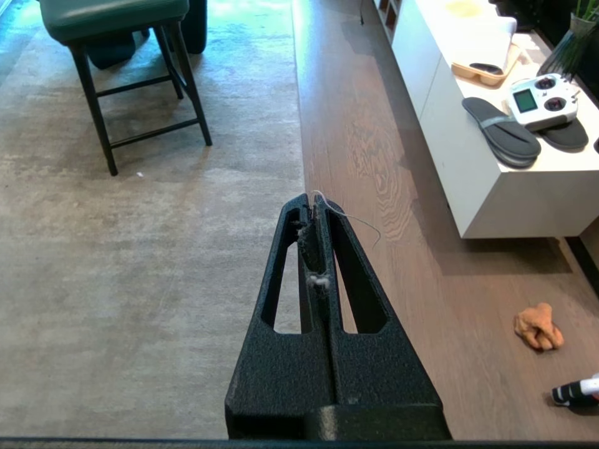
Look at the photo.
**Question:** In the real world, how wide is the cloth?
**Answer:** roughly 9.8cm

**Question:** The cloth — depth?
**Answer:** roughly 114.9cm

